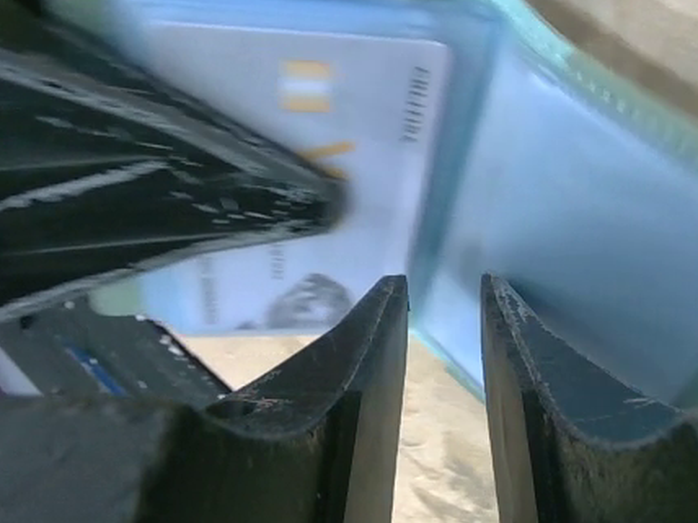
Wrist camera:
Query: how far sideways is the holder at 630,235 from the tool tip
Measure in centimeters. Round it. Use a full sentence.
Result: The left/right gap between the gripper fingers and the holder at 630,235 measures 4 cm to the right.
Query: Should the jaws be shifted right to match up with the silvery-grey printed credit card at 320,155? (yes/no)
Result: No.
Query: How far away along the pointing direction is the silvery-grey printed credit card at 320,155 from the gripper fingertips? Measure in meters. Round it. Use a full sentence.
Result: Along the gripper's pointing direction, the silvery-grey printed credit card at 320,155 lies ahead of the fingertips by 0.01 m.
